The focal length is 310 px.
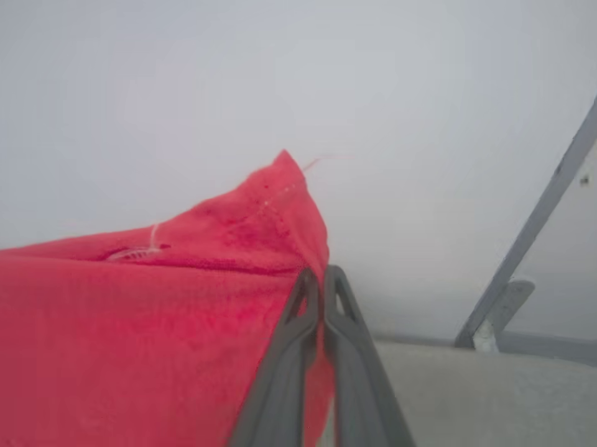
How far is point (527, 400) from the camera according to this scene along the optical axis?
0.853ft

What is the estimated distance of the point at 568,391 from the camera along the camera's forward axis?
0.26 m

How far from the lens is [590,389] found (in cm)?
26.2

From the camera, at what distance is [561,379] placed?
0.27 meters

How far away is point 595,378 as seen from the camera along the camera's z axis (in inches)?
10.65

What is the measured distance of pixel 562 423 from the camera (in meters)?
0.24
